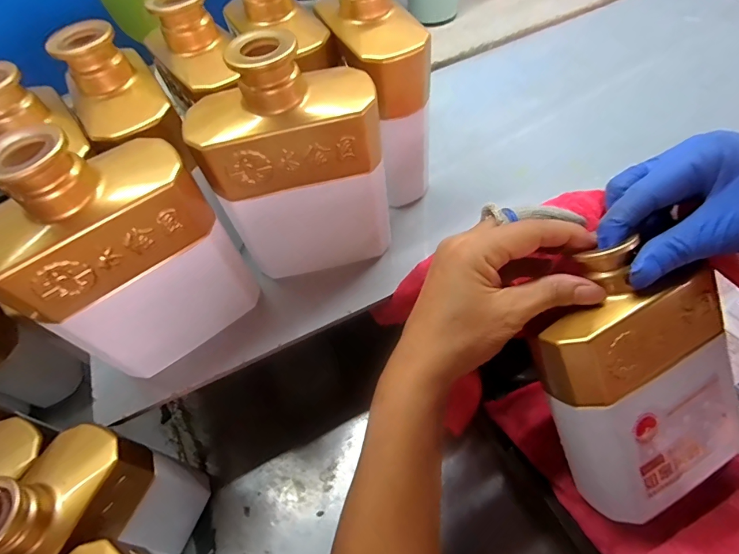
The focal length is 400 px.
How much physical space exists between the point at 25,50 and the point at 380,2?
1.579ft

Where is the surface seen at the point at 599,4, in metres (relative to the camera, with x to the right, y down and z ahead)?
(0.288, -0.341, 0.506)

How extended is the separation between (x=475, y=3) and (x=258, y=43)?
45.0 cm

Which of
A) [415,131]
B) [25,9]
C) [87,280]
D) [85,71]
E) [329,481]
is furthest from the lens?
[25,9]

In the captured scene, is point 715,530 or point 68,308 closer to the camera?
point 68,308

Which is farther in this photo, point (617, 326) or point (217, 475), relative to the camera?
point (217, 475)

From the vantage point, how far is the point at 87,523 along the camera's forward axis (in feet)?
0.776

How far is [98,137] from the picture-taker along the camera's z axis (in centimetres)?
23.9

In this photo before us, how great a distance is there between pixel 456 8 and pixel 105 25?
426mm

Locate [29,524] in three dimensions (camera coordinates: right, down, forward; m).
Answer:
(-0.184, 0.134, 0.219)

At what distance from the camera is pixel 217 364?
0.302 meters

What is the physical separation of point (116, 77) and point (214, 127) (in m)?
0.090

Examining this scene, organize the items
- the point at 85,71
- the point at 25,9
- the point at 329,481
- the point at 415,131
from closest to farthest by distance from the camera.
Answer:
the point at 85,71 → the point at 415,131 → the point at 329,481 → the point at 25,9

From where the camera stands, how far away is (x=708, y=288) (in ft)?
0.744

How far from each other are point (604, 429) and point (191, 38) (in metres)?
0.353

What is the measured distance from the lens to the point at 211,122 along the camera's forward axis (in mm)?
227

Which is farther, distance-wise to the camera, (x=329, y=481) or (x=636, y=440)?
(x=329, y=481)

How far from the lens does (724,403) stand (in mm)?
250

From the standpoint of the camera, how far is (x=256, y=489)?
13.94 inches

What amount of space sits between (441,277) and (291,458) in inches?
9.57

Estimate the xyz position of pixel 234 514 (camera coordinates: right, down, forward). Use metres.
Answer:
(-0.116, 0.203, 0.346)

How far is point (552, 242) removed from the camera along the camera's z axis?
0.223 metres

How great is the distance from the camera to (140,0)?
13.73 inches
